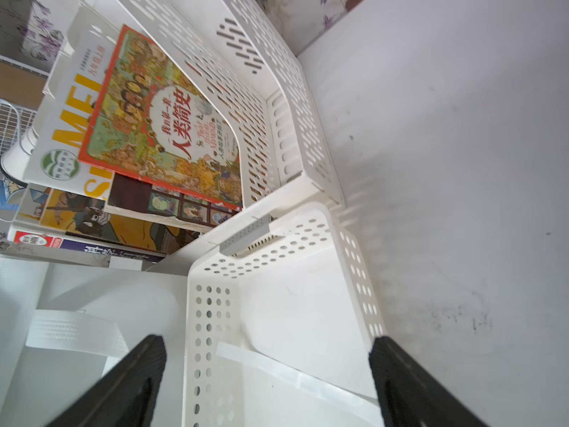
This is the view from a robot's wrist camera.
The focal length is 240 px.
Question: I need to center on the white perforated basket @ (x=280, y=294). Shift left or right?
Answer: right

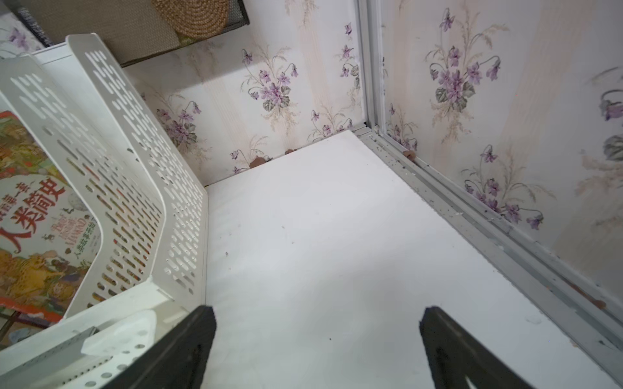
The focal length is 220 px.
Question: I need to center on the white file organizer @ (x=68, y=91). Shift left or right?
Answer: left

